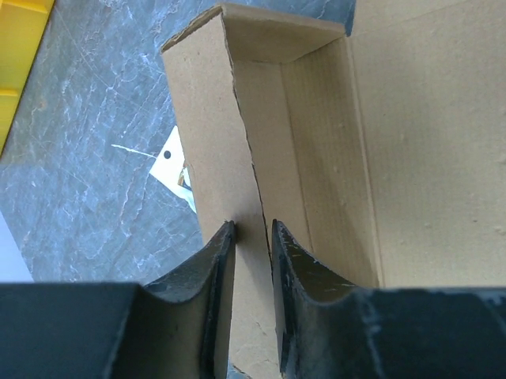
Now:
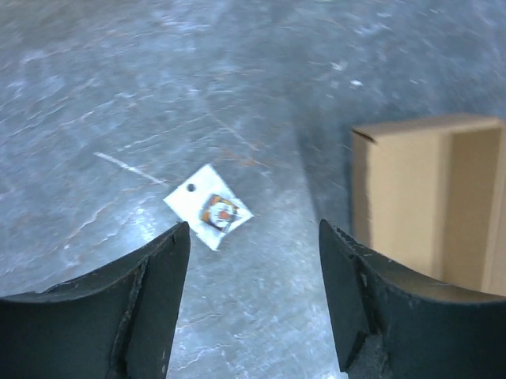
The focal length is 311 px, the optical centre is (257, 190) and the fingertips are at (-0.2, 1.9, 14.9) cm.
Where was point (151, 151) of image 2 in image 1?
[138, 130]
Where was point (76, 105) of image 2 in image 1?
[91, 111]
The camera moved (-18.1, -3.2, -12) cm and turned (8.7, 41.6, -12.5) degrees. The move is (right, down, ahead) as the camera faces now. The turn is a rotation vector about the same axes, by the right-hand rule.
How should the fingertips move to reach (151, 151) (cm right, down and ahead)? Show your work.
Match in image 1: (138, 130)
Lens distortion: small
Corrected for the turn = (138, 130) rotated by (-8.7, -41.6, 12.5) degrees = (-279, 62)
Disparity in x = -279 - 151 = -430 px
Pixels from centre = -279 - 257 = -536 px
Depth = (focal length · move right - pixels from centre · move ahead) / disparity = (311 · (-18.1) - (-536) · (-12)) / (-430) = (-5629.1 - 6432) / (-430) = -12061.1 / (-430) = 28.0 cm
Right of the camera = (x - centre x) · depth / focal length = (151 - 257) · 28.0 / 311 = -9.5 cm
Down from the camera = (y - centre y) · depth / focal length = (151 - 190) · 28.0 / 311 = -3.5 cm
Offset = (right, down, depth) - fingertips = (-9.5, -3.5, 28.0) - (-0.2, 1.9, 14.9) = (-9.3, -5.4, 13.1) cm
Is that point where the fingertips would close? no
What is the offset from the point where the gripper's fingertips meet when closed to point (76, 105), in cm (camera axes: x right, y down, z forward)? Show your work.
Match in image 1: (91, 111)
Lens distortion: small
Corrected for the turn = (91, 111) rotated by (-8.7, -41.6, 12.5) degrees = (-449, -29)
Disparity in x = -449 - 76 = -525 px
Pixels from centre = -449 - 257 = -706 px
Depth = (focal length · move right - pixels from centre · move ahead) / disparity = (311 · (-18.1) - (-706) · (-12)) / (-525) = (-5629.1 - 8472) / (-525) = -14101.1 / (-525) = 26.9 cm
Right of the camera ≈ -15.9 cm
Down from the camera ≈ -7.4 cm
Offset = (right, down, depth) - fingertips = (-15.9, -7.4, 26.9) - (-0.2, 1.9, 14.9) = (-15.7, -9.3, 12.0) cm
Is that point where the fingertips would close? no
